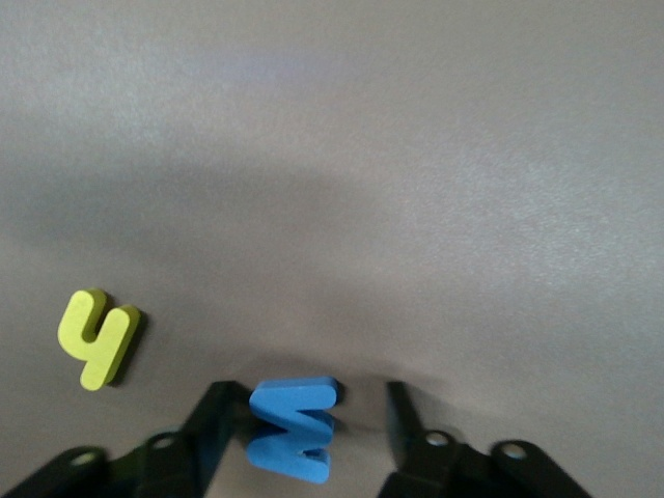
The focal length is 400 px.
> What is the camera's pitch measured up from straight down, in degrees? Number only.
5
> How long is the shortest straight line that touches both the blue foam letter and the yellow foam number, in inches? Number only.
1.9
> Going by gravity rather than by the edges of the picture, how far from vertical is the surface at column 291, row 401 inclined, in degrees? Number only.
87
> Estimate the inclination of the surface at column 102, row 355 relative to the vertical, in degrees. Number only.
89
